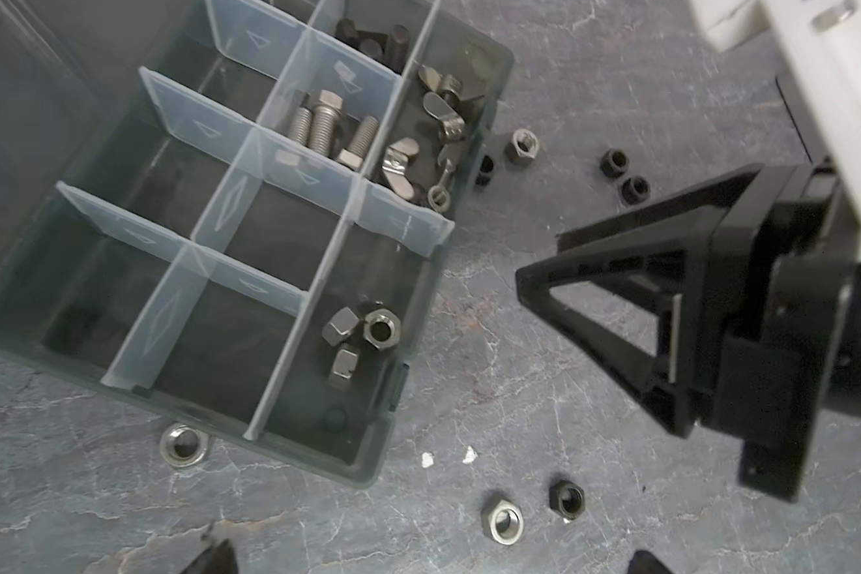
Gripper's leading side when heading for the silver nut @ (x=504, y=518), camera view: right or left? -> Right
If this photo were mirrored horizontally, on which side of the black nut @ (x=565, y=491) would the gripper appear, right or left? -> Right
In pixel coordinates with the origin at the top-left and y increasing downward, which has the smaller y value: the black nut @ (x=565, y=491) or the hex nut @ (x=526, y=146)? -> The hex nut
